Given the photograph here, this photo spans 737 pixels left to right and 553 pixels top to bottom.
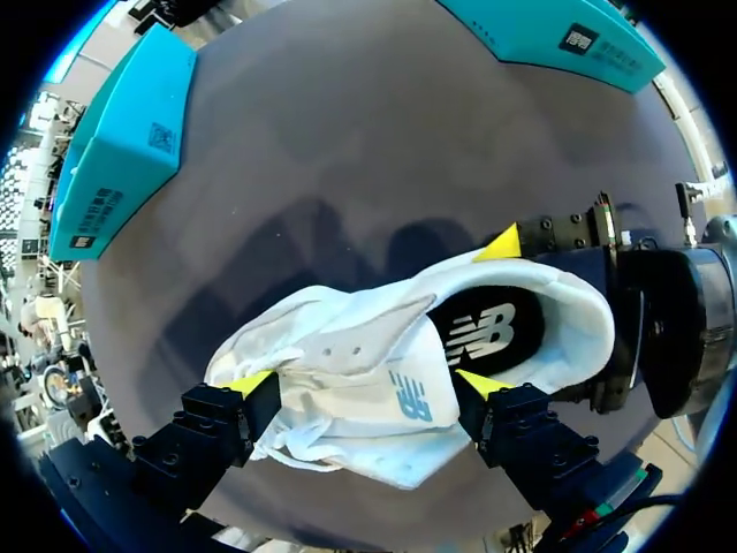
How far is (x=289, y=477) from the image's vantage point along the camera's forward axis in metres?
0.218

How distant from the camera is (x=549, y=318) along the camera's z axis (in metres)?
0.120

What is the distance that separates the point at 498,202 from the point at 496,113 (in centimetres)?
9.6

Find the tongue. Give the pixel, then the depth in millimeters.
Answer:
(403, 394), 91 millimeters

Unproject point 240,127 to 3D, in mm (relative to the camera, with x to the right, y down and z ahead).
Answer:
(-139, -171, 202)

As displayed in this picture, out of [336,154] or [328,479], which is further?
[328,479]

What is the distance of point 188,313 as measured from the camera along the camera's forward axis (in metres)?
0.223

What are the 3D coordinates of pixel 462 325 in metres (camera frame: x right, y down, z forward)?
(0.062, 0.028, 0.147)

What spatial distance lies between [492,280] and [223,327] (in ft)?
0.779

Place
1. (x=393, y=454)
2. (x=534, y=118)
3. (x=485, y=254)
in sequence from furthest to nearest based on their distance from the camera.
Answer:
1. (x=534, y=118)
2. (x=485, y=254)
3. (x=393, y=454)

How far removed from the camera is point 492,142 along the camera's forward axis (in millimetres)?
170

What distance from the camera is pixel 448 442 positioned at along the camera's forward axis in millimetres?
93

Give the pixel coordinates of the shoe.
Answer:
[347,381]

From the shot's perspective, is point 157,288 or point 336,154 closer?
point 336,154

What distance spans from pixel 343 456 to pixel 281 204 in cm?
19.6

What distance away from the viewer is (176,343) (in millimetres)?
230

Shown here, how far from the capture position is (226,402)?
0.064 m

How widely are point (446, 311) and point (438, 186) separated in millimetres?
101

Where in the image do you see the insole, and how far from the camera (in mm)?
[507, 302], 141 mm

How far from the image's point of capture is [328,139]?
19.0cm
